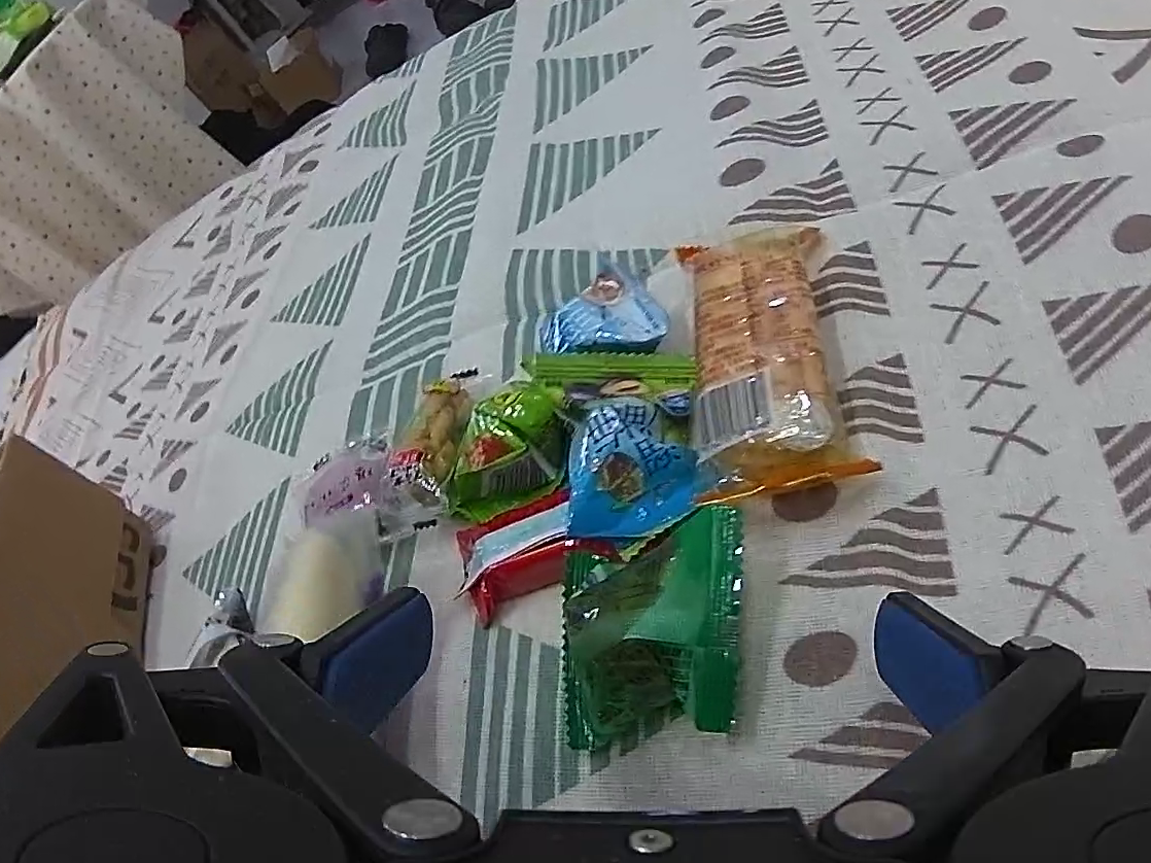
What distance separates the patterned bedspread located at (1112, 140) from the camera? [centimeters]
~21.3 centimeters

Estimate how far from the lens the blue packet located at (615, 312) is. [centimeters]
~24.4 centimeters

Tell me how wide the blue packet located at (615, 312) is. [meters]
~0.036 meters

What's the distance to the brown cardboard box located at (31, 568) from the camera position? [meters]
~0.247 meters

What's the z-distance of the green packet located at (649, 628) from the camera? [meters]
~0.164 meters

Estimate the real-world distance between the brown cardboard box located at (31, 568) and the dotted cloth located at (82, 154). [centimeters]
~74.5 centimeters

